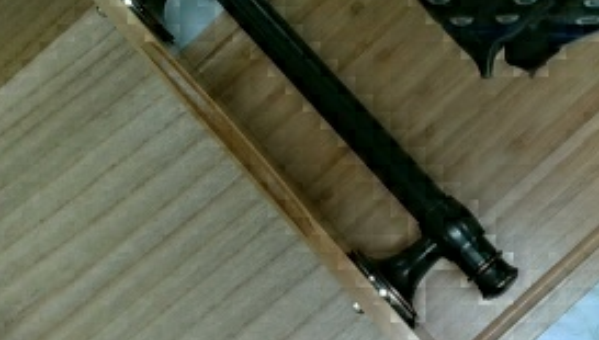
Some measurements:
### Depth to the handle near (338, 110), please. (Unit: cm)
38.1 centimetres

### What's the distance from my viewpoint to the grooved cutting board near (578, 156)? (Unit: cm)
40.8 centimetres

### Work out how far pixel (356, 174) is from the camera's viewpoint. (Unit: cm)
43.7 centimetres

### how far away is pixel (58, 227) from the camera in this shot
(Unit: cm)
46.8 centimetres

### Tell me the distance from the viewpoint to pixel (321, 306). (Unit: cm)
42.6 centimetres

### From the viewpoint of this shot, is pixel (152, 231) under 100 centimetres away? Yes or no?
Yes

### Pixel (238, 5) — depth? (Unit: cm)
40.9 centimetres

